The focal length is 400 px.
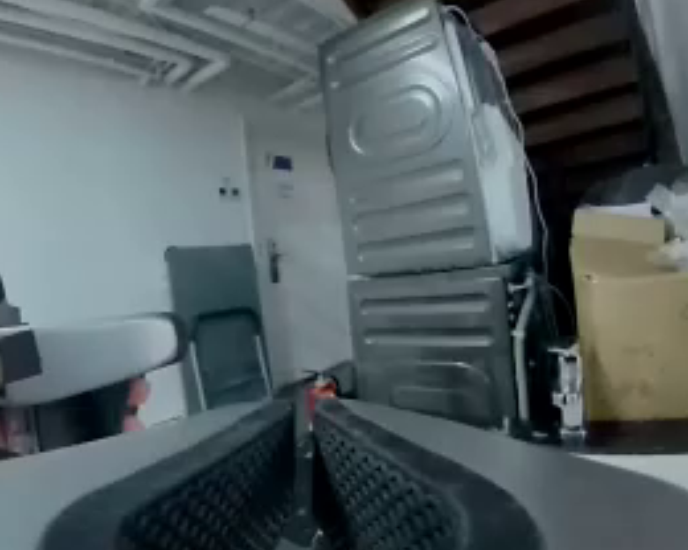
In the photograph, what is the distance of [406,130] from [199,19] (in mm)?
1546

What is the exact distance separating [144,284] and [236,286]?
0.571m

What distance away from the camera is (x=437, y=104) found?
3.511 feet

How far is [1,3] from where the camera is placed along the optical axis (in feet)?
4.320

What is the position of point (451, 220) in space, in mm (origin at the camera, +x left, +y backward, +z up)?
(-302, -1101, 147)

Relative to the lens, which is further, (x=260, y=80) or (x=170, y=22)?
(x=260, y=80)

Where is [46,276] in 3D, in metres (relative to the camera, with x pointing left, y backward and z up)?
(1.523, -1.767, -0.061)

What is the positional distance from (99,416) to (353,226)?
1.135m

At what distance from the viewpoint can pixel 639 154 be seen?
224.2 centimetres

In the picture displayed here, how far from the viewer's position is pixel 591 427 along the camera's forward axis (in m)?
0.692

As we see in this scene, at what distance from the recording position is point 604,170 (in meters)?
2.396

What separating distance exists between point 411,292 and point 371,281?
5.53 inches

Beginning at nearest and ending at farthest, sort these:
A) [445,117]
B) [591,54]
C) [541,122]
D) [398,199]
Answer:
[445,117] < [398,199] < [591,54] < [541,122]

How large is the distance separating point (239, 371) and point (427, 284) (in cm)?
160.9

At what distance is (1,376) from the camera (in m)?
0.131

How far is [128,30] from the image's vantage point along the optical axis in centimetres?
175.7

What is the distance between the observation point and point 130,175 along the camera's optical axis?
7.070ft

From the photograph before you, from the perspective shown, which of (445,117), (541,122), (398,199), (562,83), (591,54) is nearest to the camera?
(445,117)

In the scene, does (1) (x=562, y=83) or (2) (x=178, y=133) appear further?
(2) (x=178, y=133)

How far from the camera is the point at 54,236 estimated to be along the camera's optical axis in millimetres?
1806

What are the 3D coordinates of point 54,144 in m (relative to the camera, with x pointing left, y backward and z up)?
(1.608, -1.805, 0.673)

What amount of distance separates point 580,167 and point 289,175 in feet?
7.196
